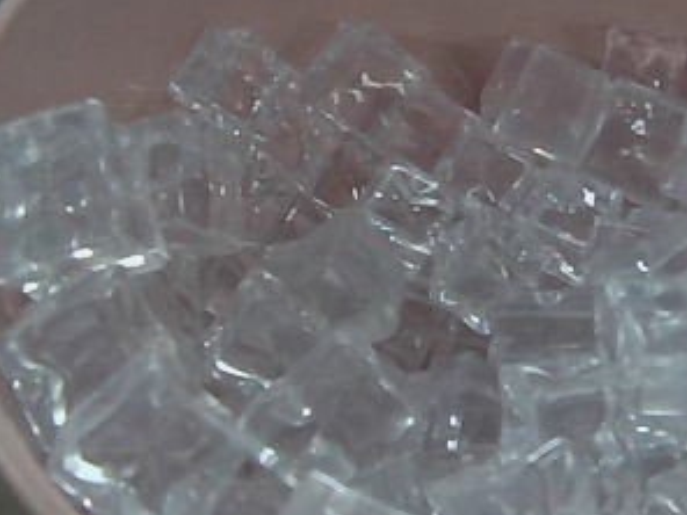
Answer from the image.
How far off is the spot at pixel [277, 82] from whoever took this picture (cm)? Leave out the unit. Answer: 22.9
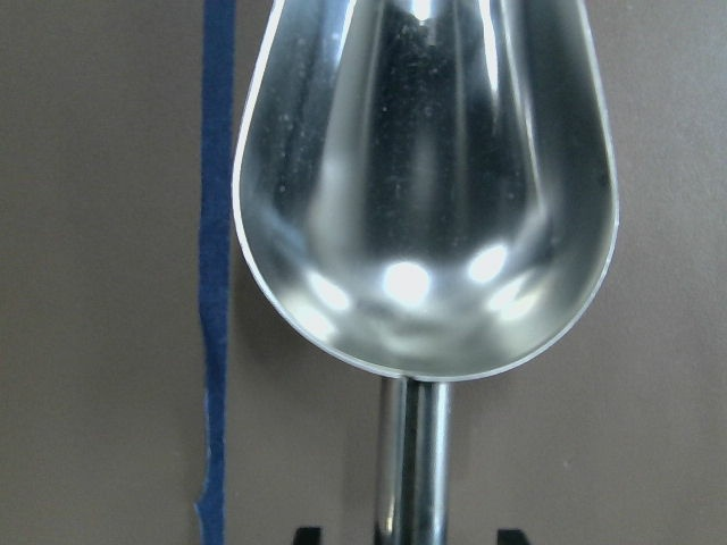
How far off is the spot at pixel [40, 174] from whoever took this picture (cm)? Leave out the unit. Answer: 16.5
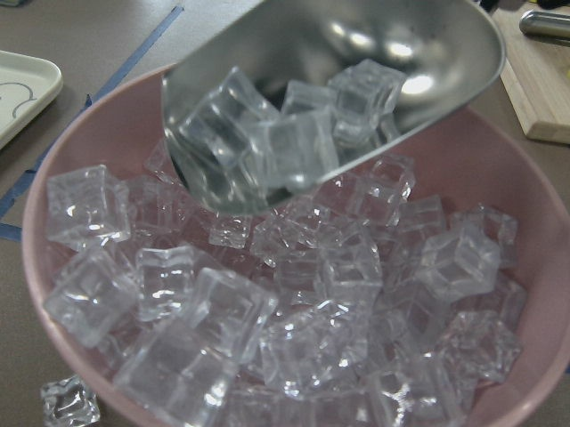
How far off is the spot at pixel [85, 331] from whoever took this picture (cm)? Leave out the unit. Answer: 12.4
